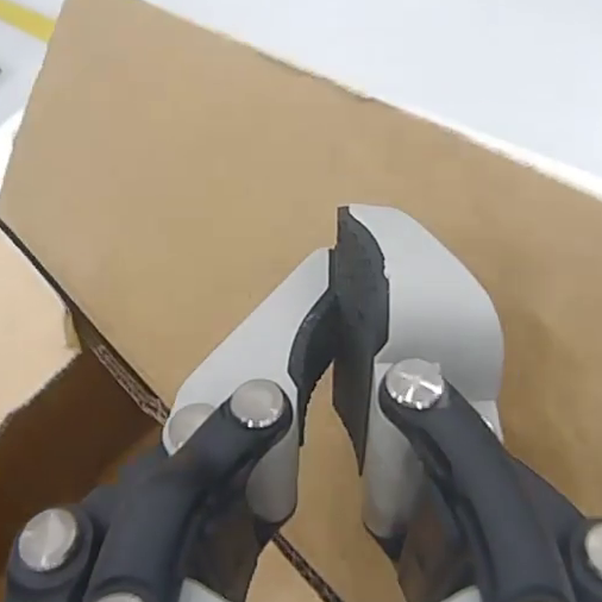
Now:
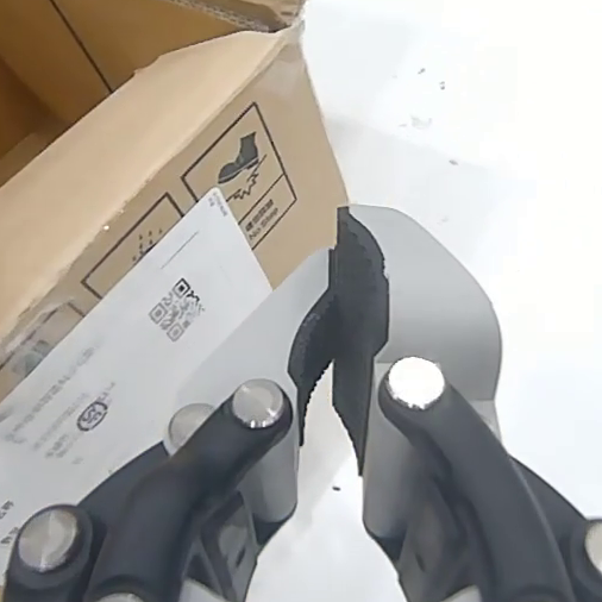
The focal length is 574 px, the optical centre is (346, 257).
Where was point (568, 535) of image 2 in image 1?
on the gripper
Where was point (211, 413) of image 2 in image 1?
on the gripper
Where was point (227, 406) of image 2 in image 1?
on the gripper
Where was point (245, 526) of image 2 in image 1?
on the gripper
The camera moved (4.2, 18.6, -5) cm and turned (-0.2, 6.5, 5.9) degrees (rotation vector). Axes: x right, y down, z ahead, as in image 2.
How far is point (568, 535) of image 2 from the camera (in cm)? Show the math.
Match in image 1: it moves with the camera, so can't triangulate
Depth by eye: about 7.2 cm
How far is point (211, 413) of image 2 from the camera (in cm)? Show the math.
Match in image 1: it moves with the camera, so can't triangulate
Depth by eye: about 8.6 cm
